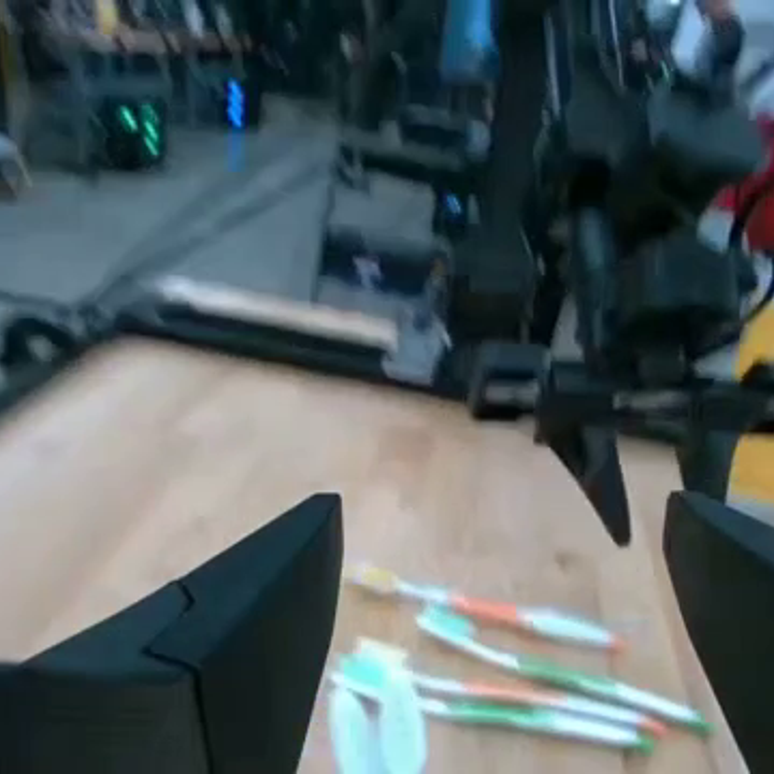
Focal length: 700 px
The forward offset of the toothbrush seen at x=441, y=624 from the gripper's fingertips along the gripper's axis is 266 millimeters.
